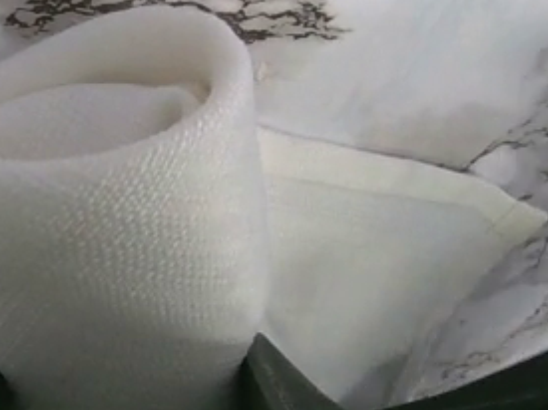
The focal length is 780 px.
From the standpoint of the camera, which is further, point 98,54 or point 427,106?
point 427,106

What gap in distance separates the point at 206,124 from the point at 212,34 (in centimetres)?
2.0

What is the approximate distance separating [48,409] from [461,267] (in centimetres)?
14.3

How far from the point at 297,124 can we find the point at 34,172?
7.6 cm

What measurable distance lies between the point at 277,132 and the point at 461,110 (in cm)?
5.9

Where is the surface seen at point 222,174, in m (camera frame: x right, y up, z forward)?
(-0.008, 0.004, 0.115)

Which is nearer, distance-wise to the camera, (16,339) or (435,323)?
(16,339)

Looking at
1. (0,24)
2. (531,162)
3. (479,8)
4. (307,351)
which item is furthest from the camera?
(531,162)

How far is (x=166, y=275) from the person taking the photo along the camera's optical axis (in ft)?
0.375

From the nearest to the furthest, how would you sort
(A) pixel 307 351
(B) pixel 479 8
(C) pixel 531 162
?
(B) pixel 479 8 → (A) pixel 307 351 → (C) pixel 531 162

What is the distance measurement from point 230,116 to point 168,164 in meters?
0.013

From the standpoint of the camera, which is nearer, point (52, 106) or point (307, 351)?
point (52, 106)

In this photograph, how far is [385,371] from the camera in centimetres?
24.2

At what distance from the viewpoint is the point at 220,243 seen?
118 millimetres

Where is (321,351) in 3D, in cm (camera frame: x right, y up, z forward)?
(1.3, -4.0, 21.4)

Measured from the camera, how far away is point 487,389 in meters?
0.209

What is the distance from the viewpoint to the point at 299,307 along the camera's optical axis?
7.76 inches

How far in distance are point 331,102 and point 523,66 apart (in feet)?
0.213

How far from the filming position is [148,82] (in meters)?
0.123

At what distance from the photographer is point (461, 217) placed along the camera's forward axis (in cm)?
22.5

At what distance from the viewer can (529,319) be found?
28.7 centimetres

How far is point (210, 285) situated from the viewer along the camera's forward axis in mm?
120

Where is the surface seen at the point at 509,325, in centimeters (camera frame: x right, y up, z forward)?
(8.0, -4.2, 27.9)
